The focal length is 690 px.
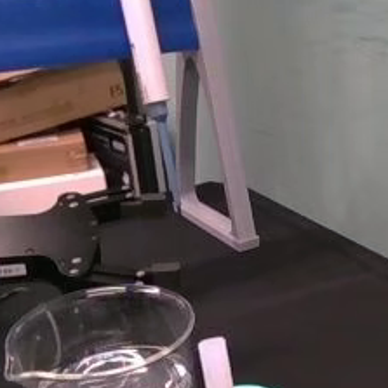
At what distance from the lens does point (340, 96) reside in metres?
1.156

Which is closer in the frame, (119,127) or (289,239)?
(289,239)

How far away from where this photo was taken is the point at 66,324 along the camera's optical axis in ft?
1.265

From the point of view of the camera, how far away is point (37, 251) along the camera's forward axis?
461mm

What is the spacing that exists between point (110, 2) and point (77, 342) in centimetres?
38.6

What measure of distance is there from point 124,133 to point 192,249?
1.126m

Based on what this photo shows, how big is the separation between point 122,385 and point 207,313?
11.59 inches

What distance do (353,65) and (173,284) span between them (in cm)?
74.8

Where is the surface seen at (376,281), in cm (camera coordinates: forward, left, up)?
(62.9, -17.2, -8.2)

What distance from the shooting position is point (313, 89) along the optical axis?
1.224 meters

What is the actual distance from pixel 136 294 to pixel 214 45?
38.6 cm

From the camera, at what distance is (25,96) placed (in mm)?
1944

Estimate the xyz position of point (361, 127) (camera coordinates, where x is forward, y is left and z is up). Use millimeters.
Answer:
(1122, -275, 108)

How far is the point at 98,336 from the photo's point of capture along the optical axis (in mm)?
393

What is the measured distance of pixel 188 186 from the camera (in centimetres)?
85.0

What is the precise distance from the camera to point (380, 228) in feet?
3.699

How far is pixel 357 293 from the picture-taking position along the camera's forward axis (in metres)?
0.610

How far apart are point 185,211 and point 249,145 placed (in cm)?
68.6

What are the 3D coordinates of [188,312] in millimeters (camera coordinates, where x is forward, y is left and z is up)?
(355, 2, -62)
